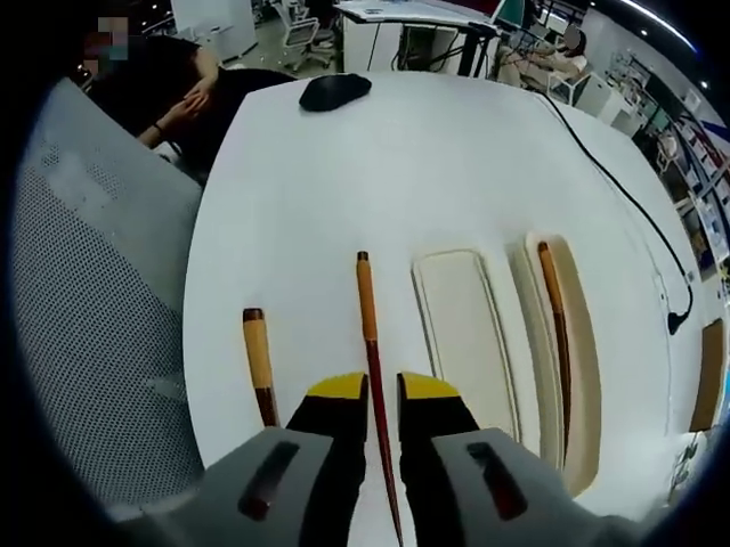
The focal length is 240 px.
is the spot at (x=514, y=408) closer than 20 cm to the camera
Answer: Yep.
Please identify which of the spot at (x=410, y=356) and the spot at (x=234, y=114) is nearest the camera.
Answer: The spot at (x=410, y=356).
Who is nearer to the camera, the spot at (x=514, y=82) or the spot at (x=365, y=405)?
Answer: The spot at (x=365, y=405).
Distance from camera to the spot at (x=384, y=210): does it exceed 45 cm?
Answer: Nope.
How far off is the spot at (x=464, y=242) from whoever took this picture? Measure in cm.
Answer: About 17.8 cm.
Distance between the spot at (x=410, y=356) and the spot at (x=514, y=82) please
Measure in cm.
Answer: About 217.2 cm.
